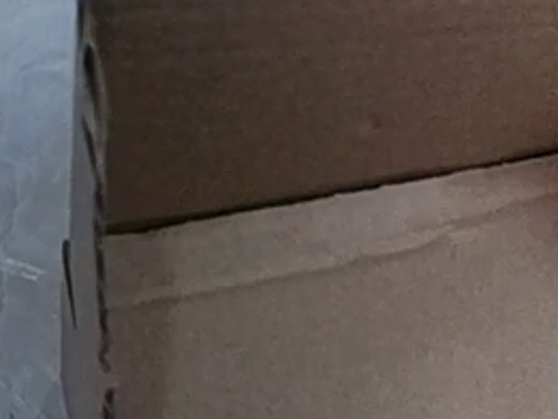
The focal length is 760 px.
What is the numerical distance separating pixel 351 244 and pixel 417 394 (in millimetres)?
28

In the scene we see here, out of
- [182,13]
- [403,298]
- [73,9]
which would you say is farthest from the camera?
[73,9]

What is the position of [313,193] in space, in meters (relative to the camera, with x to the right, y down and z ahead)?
(0.006, -0.003, 0.131)

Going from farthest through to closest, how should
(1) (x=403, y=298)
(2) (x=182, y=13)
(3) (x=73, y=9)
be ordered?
(3) (x=73, y=9) > (1) (x=403, y=298) > (2) (x=182, y=13)

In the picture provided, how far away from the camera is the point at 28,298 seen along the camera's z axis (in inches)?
8.47

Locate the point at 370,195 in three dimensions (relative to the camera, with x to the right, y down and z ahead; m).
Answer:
(0.017, -0.002, 0.136)

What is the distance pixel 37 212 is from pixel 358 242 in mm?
130

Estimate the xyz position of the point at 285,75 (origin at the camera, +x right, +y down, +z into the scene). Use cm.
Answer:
(0.1, -1.7, 9.4)

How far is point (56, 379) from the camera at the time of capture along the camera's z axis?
0.207 m

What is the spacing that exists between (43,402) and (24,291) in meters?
0.035

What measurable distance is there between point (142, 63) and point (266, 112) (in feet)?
0.075

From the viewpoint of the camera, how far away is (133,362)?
11.7cm

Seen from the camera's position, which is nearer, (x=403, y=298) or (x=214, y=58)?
(x=214, y=58)

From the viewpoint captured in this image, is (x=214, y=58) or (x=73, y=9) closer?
(x=214, y=58)

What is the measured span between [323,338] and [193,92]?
0.175 ft

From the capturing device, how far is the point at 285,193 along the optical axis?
0.418 ft

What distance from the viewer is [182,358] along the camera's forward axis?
11.9cm

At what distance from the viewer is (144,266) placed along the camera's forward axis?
0.402ft

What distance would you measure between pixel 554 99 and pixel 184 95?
69 millimetres

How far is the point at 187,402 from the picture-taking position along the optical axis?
117 millimetres

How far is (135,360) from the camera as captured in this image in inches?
4.61

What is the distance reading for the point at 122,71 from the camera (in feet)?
0.271
